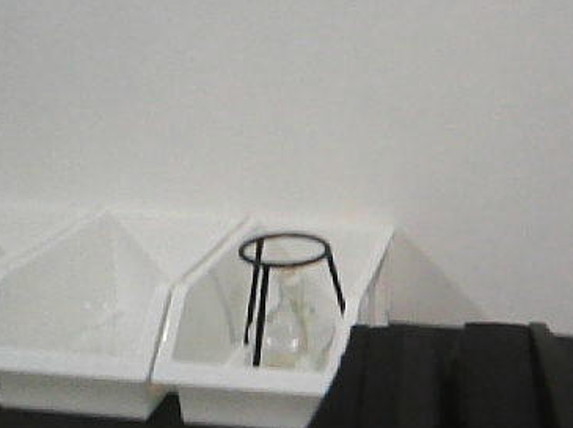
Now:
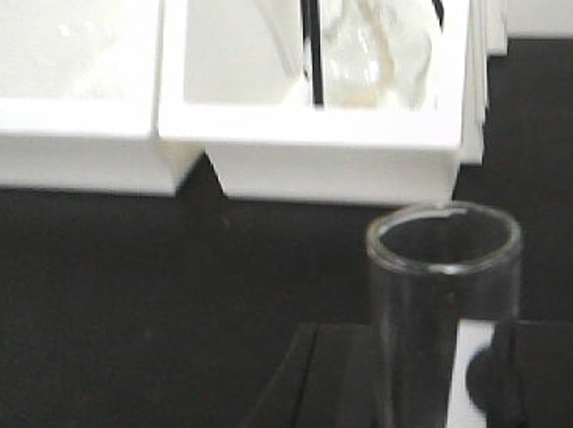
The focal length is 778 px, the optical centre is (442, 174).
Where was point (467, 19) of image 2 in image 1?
[355, 318]
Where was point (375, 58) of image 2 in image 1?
[297, 336]
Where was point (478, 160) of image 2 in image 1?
hidden
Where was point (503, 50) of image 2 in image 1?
hidden
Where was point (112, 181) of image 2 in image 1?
[105, 412]
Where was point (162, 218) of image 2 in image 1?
out of view
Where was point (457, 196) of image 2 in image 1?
out of view
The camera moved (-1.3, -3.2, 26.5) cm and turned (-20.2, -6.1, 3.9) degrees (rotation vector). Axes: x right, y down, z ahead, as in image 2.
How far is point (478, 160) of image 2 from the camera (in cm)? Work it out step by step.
Match in image 1: hidden, so can't triangulate
Estimated depth: about 44.5 cm
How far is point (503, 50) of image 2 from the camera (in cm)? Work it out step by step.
Match in image 1: hidden, so can't triangulate
Estimated depth: about 55.2 cm
